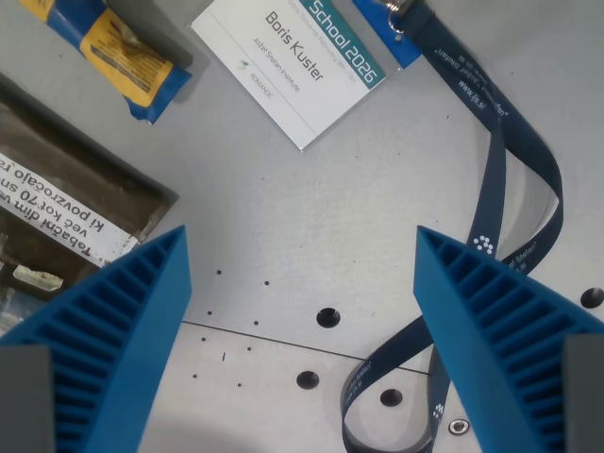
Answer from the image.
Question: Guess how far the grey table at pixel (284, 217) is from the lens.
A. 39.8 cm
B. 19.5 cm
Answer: A. 39.8 cm

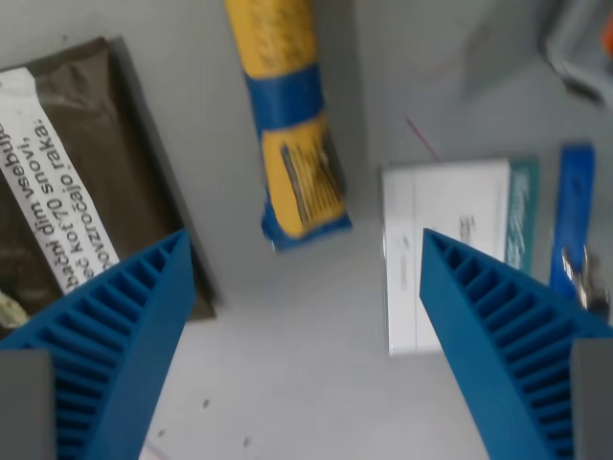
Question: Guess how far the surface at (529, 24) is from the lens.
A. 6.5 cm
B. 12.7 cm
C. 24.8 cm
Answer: C. 24.8 cm

